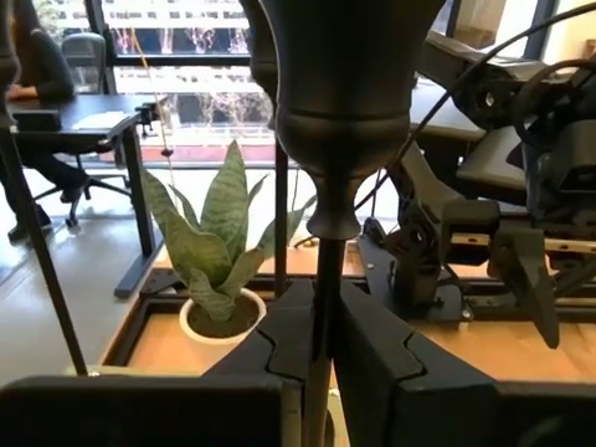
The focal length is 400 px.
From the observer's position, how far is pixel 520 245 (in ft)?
0.943

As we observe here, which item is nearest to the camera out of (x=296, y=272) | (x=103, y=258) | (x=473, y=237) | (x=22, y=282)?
(x=473, y=237)

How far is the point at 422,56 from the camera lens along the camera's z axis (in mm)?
441

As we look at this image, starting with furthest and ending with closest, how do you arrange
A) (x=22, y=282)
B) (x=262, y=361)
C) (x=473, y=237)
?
(x=22, y=282), (x=473, y=237), (x=262, y=361)

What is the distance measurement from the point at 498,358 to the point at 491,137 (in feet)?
2.364

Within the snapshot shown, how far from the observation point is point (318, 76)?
72 millimetres

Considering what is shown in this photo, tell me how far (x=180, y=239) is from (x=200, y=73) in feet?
9.388

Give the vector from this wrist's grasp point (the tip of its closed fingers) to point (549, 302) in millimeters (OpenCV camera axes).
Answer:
(161, 32, 161)

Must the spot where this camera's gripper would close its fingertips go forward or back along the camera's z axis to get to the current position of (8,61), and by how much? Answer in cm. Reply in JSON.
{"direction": "forward", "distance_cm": 3.1}

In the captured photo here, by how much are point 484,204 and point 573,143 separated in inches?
2.63

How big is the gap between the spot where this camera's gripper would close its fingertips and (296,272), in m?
0.488

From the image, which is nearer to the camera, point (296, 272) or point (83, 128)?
point (296, 272)

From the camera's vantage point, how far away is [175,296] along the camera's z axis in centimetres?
53.7

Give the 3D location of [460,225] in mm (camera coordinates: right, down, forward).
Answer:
(121, 1, 306)

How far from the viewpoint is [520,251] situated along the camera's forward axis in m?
0.287

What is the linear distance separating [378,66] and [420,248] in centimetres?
44.2

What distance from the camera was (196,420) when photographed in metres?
0.035

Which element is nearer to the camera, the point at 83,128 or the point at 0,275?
the point at 83,128

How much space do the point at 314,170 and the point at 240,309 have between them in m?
0.379

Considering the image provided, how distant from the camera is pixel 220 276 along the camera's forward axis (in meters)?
0.369

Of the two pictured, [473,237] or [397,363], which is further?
[473,237]

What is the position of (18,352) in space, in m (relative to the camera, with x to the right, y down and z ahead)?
(-1.119, 0.514, 1.542)

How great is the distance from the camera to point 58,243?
2245 mm

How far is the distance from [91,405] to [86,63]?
3.170 meters

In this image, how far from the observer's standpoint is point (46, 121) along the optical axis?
150.8cm

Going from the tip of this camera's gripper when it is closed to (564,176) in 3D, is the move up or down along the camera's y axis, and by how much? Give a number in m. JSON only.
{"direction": "up", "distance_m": 0.052}

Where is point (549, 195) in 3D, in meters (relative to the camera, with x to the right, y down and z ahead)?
(0.183, -0.020, 0.298)
